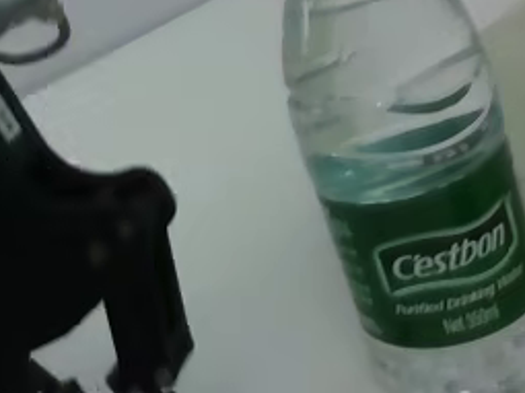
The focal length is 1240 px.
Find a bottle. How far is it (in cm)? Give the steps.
Location: (394, 103)
Edge pixels: (305, 160), (496, 97)
Span in the image = √((496 − 305)² + (160 − 97)²) = 201 px
Physical span ≈ 5.7 cm
Distance = focal length × physical span / span in the image = 1240 × 5.7 / 201 = 35.2 cm
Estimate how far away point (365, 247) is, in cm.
37.0
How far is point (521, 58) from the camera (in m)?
0.513
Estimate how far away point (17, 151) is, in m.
0.304
